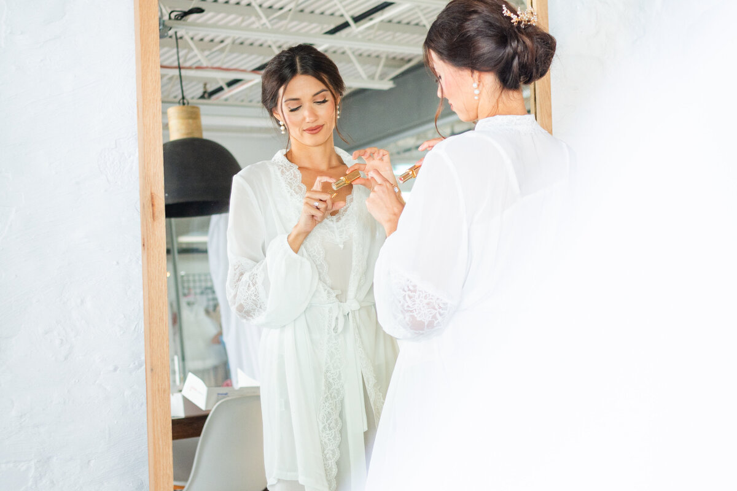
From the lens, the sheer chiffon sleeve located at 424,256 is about 2.4 m away.
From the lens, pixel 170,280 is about 2.5 m away.
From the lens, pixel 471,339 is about 2.4 m away.
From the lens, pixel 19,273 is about 2.5 m away.
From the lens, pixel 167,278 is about 2.5 m away.
